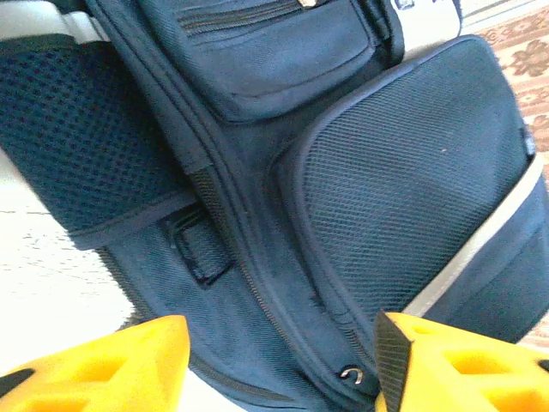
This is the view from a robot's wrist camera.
How far is point column 484, row 385 from where the picture was taken?
5.7cm.
Depth order question: does point column 380, row 108 come after point column 131, row 335 going away from the camera?
Yes.
Which one's further back, point column 123, row 346 or point column 346, row 236?
Point column 346, row 236.
